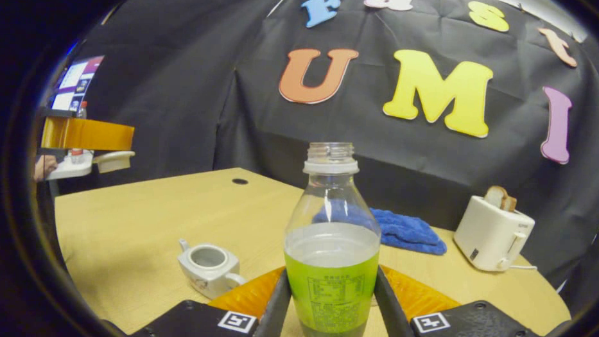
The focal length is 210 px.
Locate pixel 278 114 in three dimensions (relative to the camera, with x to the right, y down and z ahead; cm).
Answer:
(-10.3, -28.6, 94.2)

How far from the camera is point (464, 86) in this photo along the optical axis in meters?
0.482

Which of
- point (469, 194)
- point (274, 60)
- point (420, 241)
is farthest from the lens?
point (274, 60)

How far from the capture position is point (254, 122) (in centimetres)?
102.0

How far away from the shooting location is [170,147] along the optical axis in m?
0.878

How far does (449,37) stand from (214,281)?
1.048m

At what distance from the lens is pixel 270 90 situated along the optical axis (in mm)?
982

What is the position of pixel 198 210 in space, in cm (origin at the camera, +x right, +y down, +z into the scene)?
(-26.7, 11.8, 48.2)

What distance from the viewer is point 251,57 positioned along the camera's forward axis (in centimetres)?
104.4

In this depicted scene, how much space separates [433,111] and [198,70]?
1101 mm

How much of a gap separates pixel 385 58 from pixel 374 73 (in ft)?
0.313

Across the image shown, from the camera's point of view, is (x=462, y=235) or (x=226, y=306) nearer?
(x=226, y=306)

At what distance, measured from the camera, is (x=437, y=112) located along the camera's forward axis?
0.551 m

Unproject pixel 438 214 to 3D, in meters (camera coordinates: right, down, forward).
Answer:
(0.449, 0.168, 0.546)

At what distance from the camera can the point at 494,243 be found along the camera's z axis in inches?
10.33

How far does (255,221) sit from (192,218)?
0.158m

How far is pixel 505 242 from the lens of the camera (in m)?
0.240

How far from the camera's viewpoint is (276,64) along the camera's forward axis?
0.967m

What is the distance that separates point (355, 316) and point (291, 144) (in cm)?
82.2

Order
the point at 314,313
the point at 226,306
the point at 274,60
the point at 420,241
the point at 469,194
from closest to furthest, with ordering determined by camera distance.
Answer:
the point at 226,306 < the point at 314,313 < the point at 420,241 < the point at 469,194 < the point at 274,60

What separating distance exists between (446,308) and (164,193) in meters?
0.705

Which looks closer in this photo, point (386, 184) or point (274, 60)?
point (386, 184)

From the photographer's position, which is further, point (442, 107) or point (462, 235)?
point (442, 107)
